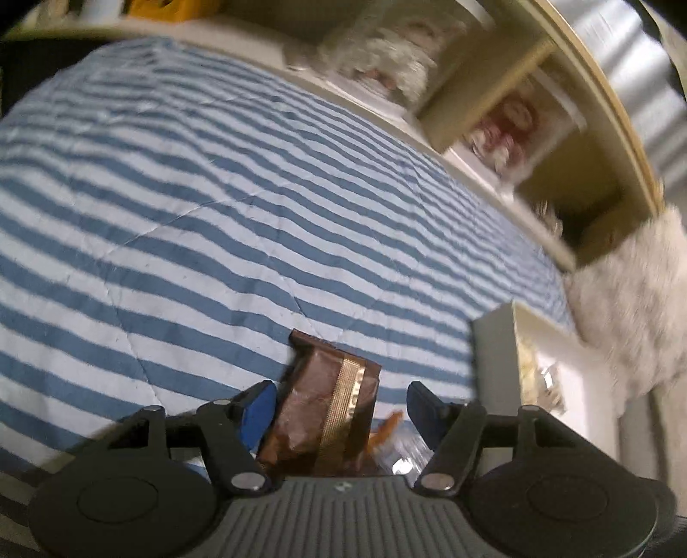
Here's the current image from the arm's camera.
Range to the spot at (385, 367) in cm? 21.4
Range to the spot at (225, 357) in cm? 15.3
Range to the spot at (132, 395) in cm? 12.0
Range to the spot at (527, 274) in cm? 41.1
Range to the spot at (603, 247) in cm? 65.0
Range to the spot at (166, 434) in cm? 7.9
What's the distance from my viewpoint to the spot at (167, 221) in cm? 15.8
